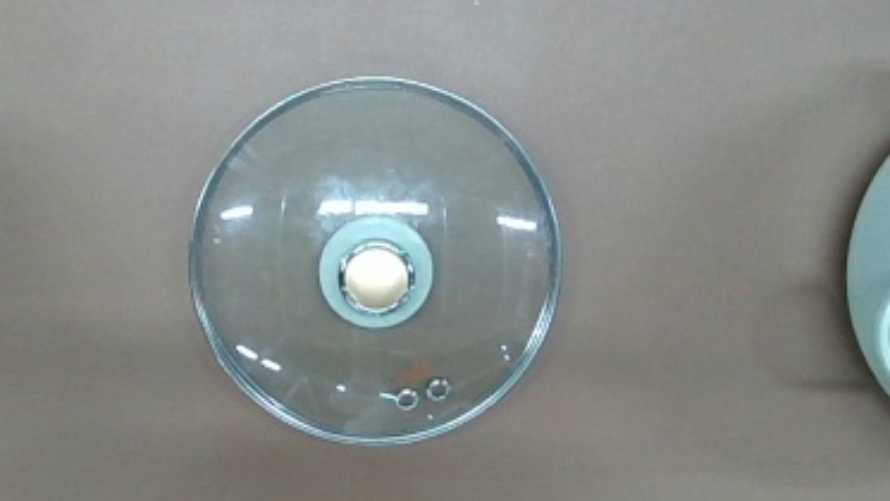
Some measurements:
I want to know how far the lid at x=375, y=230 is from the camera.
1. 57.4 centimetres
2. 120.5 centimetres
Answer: 1
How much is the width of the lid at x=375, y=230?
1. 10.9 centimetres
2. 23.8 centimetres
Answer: 2
